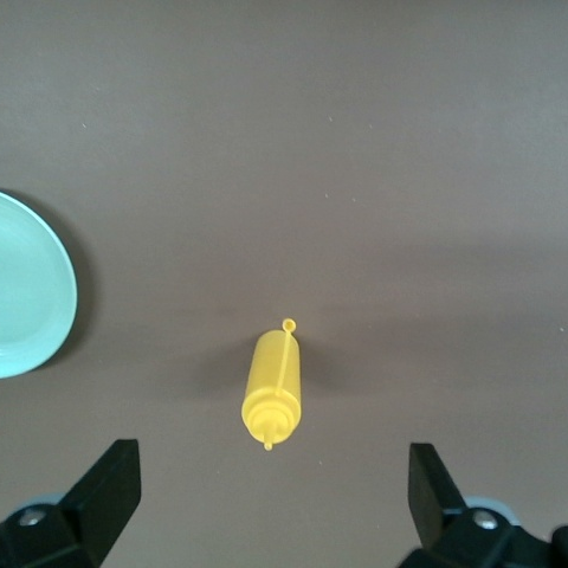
Operator: Please find the distance between the mint green plate located at column 2, row 290 and the gripper's fingertips. (in inches)
Robot: around 17.2 inches
